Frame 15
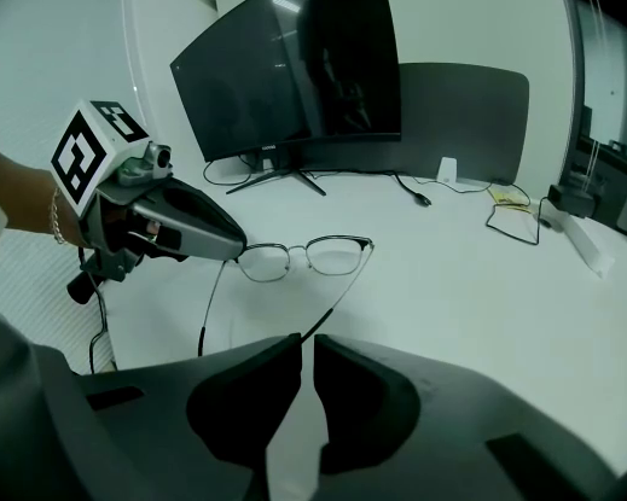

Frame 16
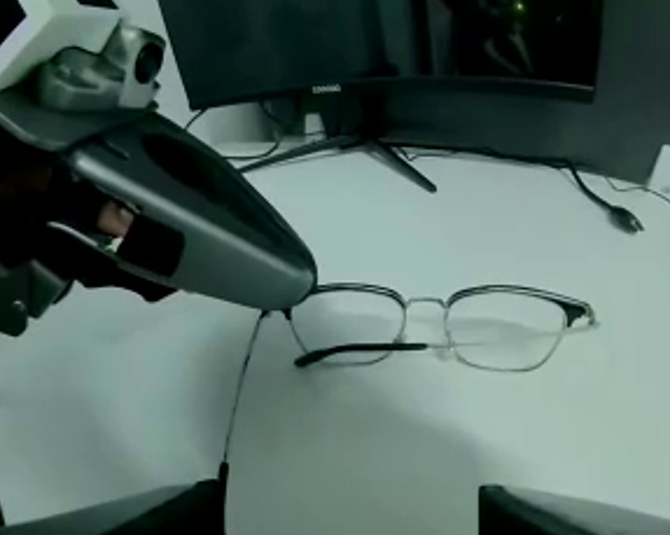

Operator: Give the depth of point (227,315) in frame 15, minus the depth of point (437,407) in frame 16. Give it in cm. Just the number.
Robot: 2.9
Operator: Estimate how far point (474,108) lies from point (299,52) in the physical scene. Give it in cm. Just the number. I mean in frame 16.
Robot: 24.5
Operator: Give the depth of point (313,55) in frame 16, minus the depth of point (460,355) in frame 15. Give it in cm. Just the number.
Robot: 32.1
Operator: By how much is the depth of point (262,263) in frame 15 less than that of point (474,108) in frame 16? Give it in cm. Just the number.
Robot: 20.6
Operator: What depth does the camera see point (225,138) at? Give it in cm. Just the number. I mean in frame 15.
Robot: 46.2
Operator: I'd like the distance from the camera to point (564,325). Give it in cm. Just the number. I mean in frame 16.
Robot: 19.1
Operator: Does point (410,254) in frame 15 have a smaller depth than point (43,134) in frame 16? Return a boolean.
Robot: false
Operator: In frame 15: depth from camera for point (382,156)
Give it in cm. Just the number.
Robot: 41.5
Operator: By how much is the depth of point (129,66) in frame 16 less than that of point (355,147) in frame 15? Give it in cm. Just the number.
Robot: 30.6
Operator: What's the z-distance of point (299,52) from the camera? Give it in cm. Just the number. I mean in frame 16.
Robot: 44.4
